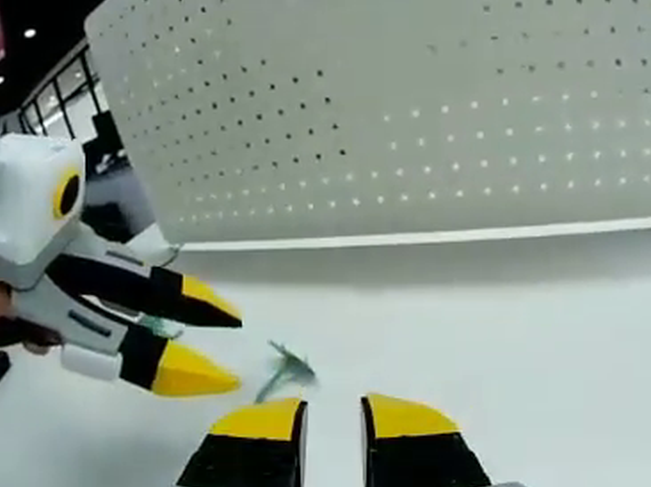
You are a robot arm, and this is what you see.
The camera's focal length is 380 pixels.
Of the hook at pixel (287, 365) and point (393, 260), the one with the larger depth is point (393, 260).
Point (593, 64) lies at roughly 8 in from the camera.
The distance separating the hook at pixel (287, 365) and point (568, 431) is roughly 8 in.
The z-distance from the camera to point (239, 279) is 16 in.
